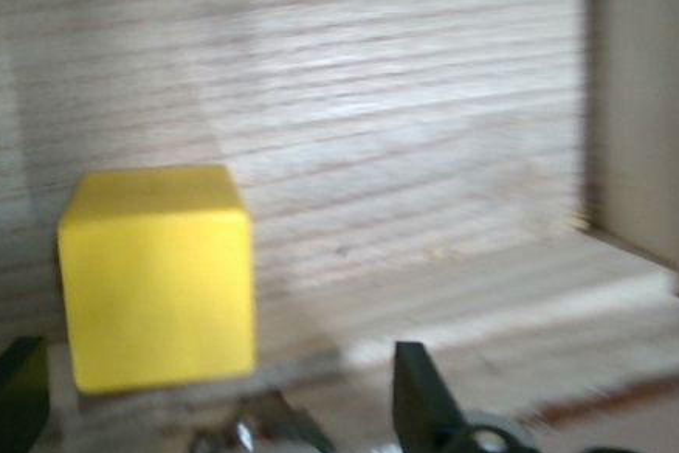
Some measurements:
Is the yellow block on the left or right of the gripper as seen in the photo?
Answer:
left
